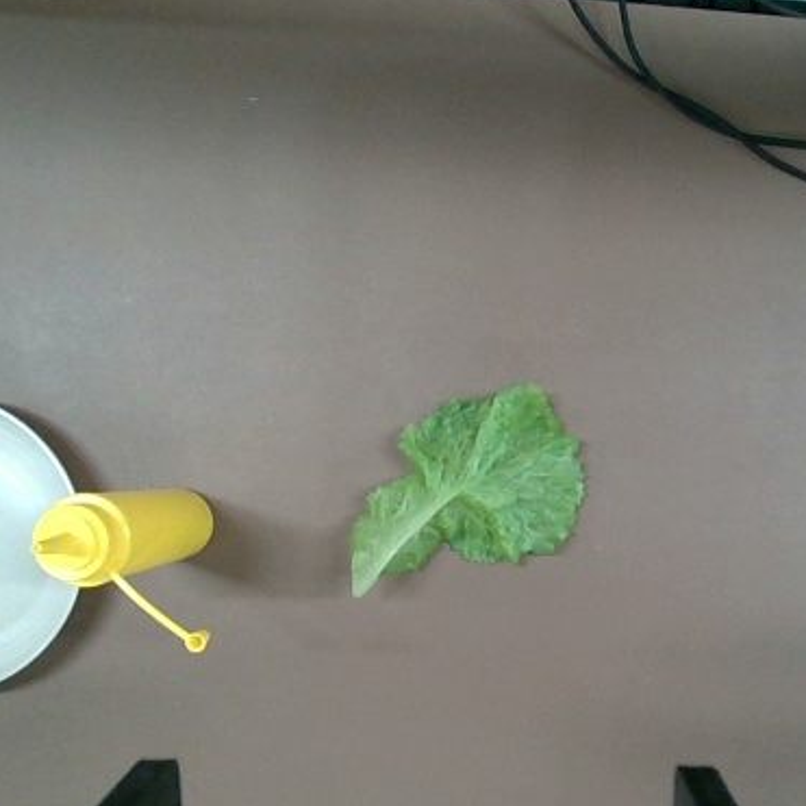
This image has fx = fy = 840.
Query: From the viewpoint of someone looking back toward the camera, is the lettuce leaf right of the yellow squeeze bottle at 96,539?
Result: no
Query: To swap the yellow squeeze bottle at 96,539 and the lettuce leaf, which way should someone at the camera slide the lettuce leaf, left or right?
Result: left
